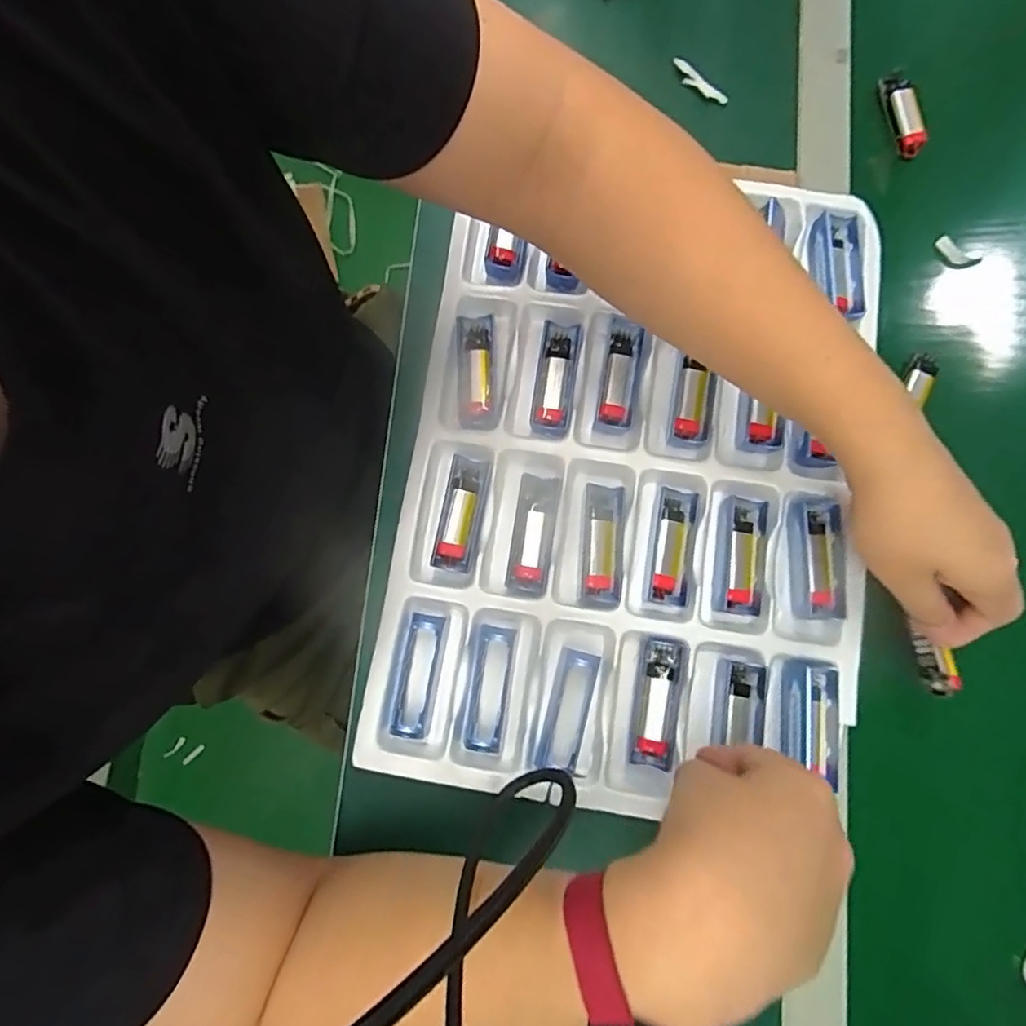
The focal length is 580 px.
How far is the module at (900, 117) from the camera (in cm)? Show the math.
Edges: (890, 75), (917, 156)
Actual span: about 6.8 cm
Apparent span = sqrt((917 - 890)^2 + (156 - 75)^2) = 85 px
Depth = focal length * actual span / apparent span = 580 * 6.8 / 85 = 46.4 cm
